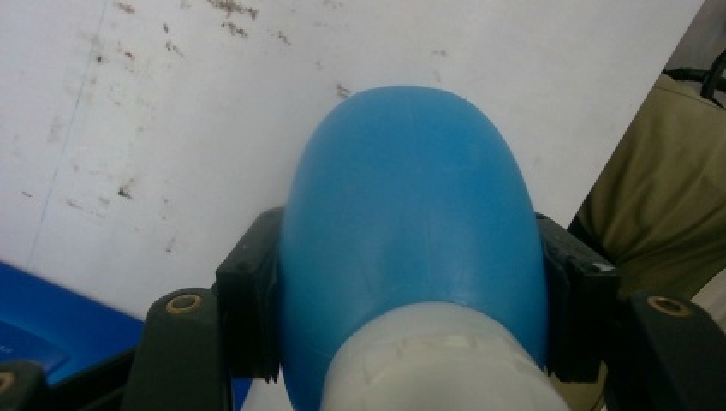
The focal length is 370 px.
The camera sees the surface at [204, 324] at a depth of 6.4 cm.
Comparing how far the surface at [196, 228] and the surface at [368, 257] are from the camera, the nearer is the surface at [368, 257].
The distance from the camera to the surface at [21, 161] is 21.7 cm.
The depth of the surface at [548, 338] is 8.1 cm.
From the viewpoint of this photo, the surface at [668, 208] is 35.7 cm away.
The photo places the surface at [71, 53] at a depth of 20.5 cm.
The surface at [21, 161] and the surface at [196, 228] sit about 10.7 cm from each other.
